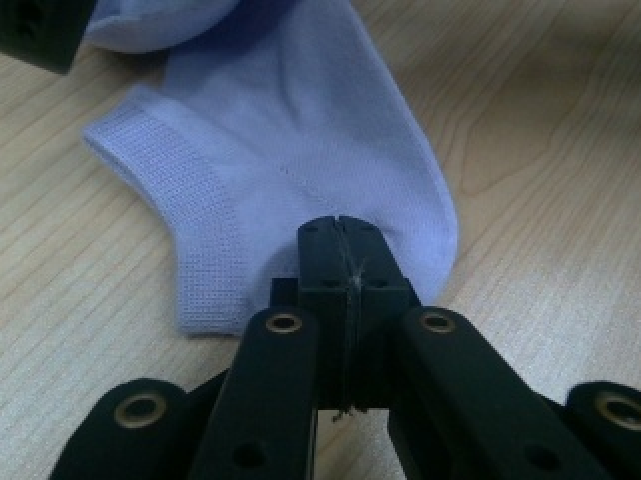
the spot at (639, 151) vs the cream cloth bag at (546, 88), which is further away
cream cloth bag not visible
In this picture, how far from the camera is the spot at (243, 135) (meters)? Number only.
0.120
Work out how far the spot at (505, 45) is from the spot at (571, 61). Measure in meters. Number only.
0.024
